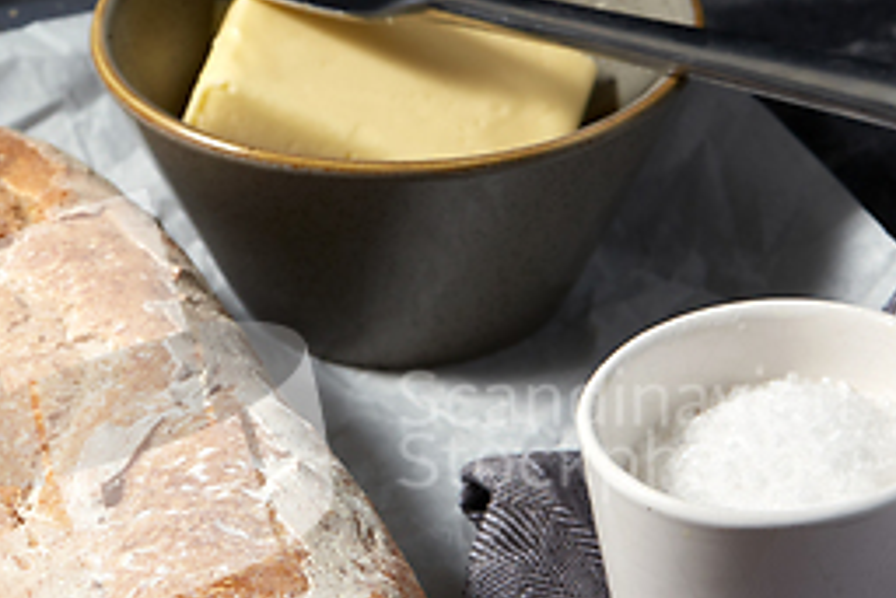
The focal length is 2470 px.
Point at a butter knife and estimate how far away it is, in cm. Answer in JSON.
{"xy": [554, 26], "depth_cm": 50.0}
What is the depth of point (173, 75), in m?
0.551
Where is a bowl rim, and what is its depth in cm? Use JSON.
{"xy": [372, 166], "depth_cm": 49.3}
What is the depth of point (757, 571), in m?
0.410
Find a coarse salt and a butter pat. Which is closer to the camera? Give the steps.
Coarse salt: pixel (789, 445), depth ≈ 41.8 cm
Butter pat: pixel (379, 78), depth ≈ 51.1 cm
Compare the depths: 41.8 < 51.1
Answer: coarse salt
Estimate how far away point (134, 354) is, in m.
0.463
